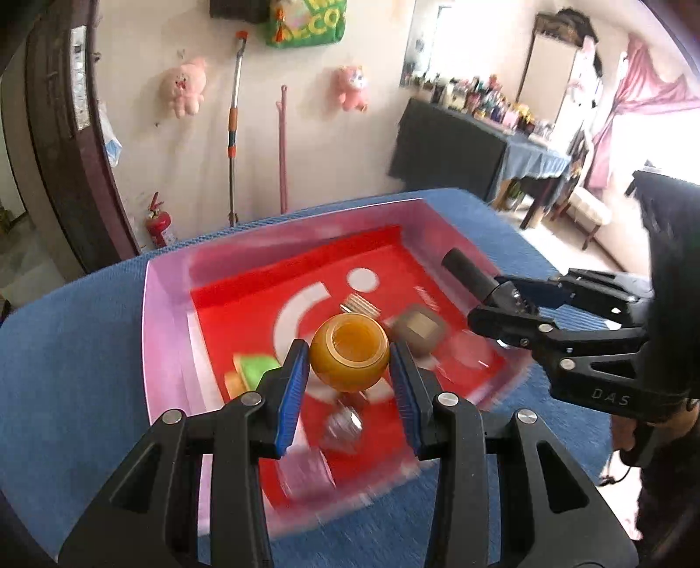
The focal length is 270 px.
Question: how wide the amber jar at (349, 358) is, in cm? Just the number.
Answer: 3.5

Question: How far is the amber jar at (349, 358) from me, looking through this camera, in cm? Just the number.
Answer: 11.4

